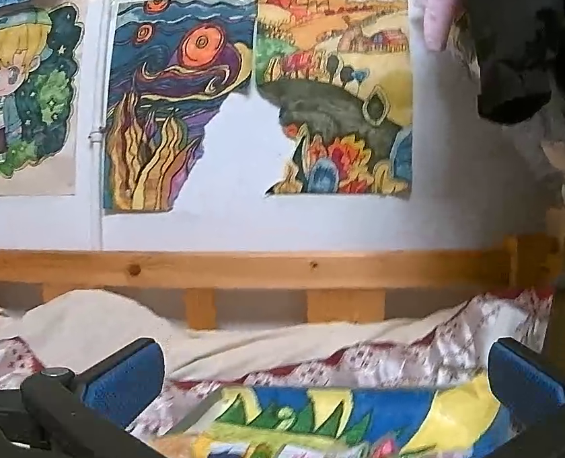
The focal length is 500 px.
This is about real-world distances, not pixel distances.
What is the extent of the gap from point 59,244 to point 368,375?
1.908 feet

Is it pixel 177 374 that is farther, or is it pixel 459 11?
pixel 177 374

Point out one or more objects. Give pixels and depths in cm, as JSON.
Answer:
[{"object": "box", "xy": [354, 414], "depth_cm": 53.9}]

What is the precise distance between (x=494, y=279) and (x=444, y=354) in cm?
20.4

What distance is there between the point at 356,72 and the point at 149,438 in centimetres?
63.0

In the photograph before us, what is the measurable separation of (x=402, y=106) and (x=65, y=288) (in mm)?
635

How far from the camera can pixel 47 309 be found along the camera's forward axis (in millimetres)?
724

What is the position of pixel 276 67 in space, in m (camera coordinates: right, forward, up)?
(-0.013, 0.804, 0.267)

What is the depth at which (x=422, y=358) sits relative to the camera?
2.060 feet

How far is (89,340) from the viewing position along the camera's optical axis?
2.257 ft

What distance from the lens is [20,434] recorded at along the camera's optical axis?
7.9 centimetres

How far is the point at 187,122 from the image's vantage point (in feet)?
2.686

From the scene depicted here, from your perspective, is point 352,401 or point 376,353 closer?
point 352,401

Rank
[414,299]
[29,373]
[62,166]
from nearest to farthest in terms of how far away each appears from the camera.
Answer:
[29,373] → [414,299] → [62,166]

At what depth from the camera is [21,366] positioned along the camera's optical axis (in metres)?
0.608

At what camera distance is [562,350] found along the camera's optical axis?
370mm

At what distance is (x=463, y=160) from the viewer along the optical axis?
31.27 inches

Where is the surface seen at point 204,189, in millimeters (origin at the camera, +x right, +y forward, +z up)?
(-130, 825, 64)
